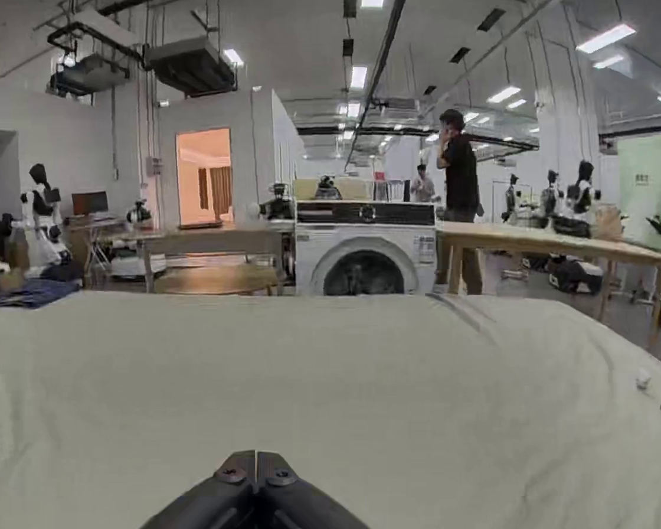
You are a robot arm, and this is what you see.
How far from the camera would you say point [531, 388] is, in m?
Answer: Looks like 0.467 metres.
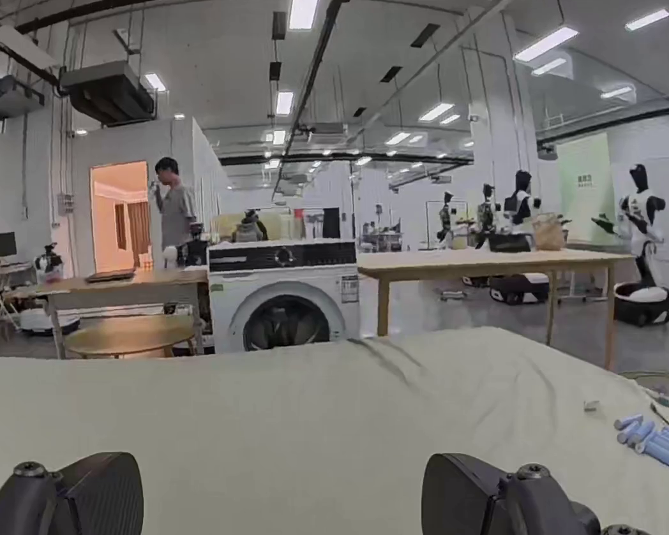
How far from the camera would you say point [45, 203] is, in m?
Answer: Looks like 4.591 metres.
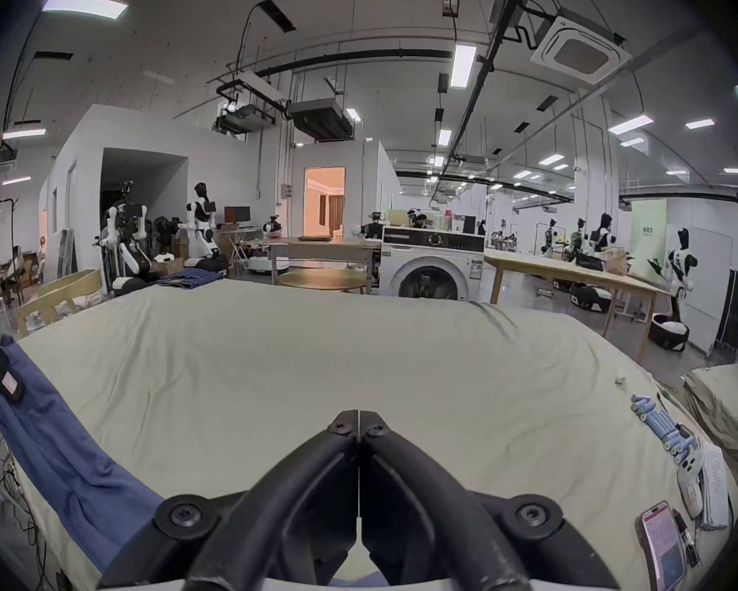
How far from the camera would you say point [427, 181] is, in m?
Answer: Looks like 7.508 metres.
